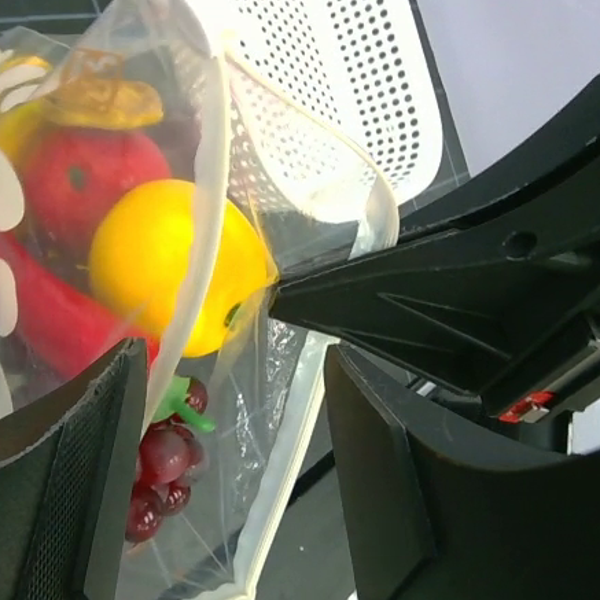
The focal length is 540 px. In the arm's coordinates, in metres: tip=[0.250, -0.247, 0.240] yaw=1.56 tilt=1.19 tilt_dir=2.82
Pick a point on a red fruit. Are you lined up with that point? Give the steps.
Red fruit: at (146, 507)
Where the gripper would land if lowered vertically: (12, 374)
Offset right in the image ≈ 0.013 m
Offset up in the image ≈ -0.053 m
Image right, in the arm's axes = (cos(yaw), sin(yaw)) = (cos(1.56), sin(1.56)) = (0.011, 1.000)
Image up, in the arm's axes = (-sin(yaw), cos(yaw)) = (-1.000, 0.011)
Move = offset right × image right + offset up × image up = 0.013 × (0.011, 1.000) + (-0.053) × (-1.000, 0.011) = (0.053, 0.012) m
Target = tip + move = (0.250, -0.247) + (0.053, 0.012) = (0.303, -0.235) m
Distance to move = √(0.053² + 0.012²) = 0.054 m
Lined up (within 0.02 m)? 0.054 ≥ 0.02, so no
